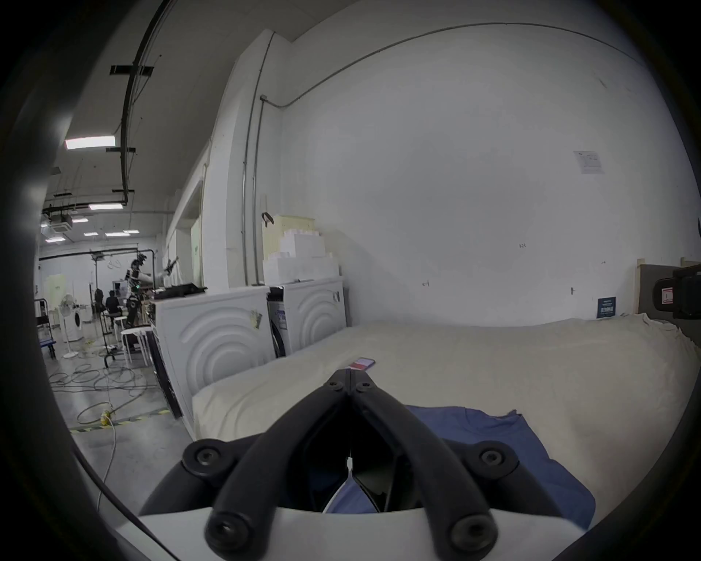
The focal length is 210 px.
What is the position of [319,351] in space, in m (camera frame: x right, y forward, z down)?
(-0.154, 0.960, 0.342)

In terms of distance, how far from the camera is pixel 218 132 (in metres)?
1.87

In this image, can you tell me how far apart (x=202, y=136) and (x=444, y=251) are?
4.23m

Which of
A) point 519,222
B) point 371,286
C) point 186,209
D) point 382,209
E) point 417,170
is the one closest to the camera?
point 519,222

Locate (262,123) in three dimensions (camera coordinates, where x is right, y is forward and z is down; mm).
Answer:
(-1044, 1827, -1849)

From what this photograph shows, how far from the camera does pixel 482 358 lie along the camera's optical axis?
658 mm

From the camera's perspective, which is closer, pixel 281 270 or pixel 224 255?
pixel 281 270

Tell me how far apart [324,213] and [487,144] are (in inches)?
55.49

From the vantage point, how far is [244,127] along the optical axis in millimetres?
1656

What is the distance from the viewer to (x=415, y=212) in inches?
51.31

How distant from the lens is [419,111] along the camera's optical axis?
3.790 ft

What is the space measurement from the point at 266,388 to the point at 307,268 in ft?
2.71

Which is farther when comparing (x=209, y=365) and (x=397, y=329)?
(x=397, y=329)

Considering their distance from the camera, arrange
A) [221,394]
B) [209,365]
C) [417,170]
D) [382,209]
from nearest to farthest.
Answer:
[221,394]
[209,365]
[417,170]
[382,209]

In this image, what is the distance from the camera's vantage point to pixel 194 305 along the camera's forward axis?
2.194 ft

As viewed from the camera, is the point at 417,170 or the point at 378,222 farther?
the point at 378,222

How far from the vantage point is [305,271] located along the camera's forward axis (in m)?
1.29

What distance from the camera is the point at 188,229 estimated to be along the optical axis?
11.517 feet

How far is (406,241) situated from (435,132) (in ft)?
2.72

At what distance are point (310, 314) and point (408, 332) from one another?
0.59 m

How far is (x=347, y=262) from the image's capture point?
1.66m

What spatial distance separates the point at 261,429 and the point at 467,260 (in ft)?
4.27

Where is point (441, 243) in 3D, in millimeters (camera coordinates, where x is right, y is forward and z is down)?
(577, 1226, -243)
